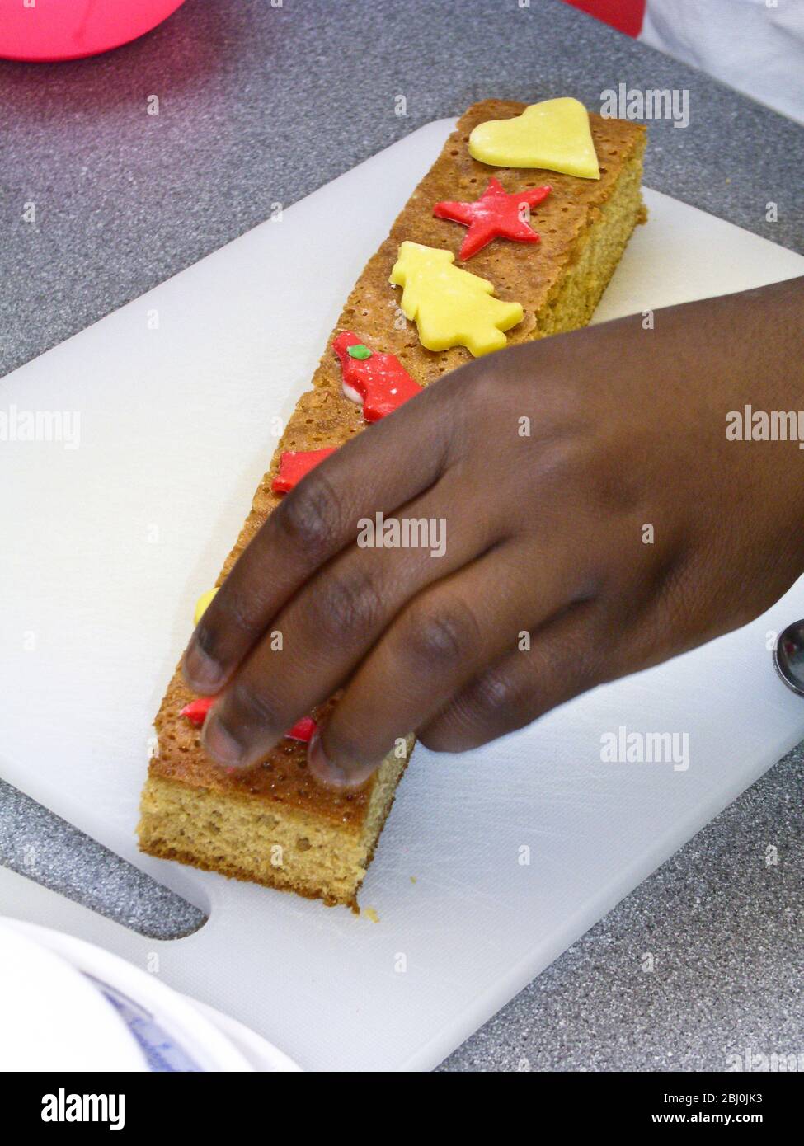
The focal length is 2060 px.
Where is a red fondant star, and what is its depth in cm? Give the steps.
Position in the image: (493, 217)
Opposite edges: (437, 218), (552, 190)
Apparent span = √((552 - 437)² + (218 - 190)²) = 118 px
Actual span ≈ 3.3 cm
Distance from the camera = focal length × actual span / apparent span = 2060 × 3.3 / 118 = 57.6 cm
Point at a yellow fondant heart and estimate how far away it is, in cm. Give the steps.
Position in the image: (539, 140)
Opposite edges: (469, 140), (590, 140)
Apparent span = 590 - 469 = 121 px
Actual span ≈ 3.5 cm
Distance from the camera = focal length × actual span / apparent span = 2060 × 3.5 / 121 = 59.6 cm
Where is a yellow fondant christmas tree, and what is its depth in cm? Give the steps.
Position in the image: (451, 302)
Opposite edges: (397, 260), (505, 344)
Apparent span = √((505 - 397)² + (344 - 260)²) = 137 px
Actual span ≈ 3.6 cm
Distance from the camera = focal length × actual span / apparent span = 2060 × 3.6 / 137 = 54.1 cm
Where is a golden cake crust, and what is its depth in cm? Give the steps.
Position in the image: (402, 340)
Opposite edges: (178, 857), (590, 117)
Apparent span = √((590 - 178)² + (857 - 117)²) = 847 px
Actual span ≈ 22.9 cm
Distance from the camera = focal length × actual span / apparent span = 2060 × 22.9 / 847 = 55.7 cm
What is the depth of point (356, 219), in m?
0.616
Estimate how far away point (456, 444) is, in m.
0.412
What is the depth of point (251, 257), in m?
0.602
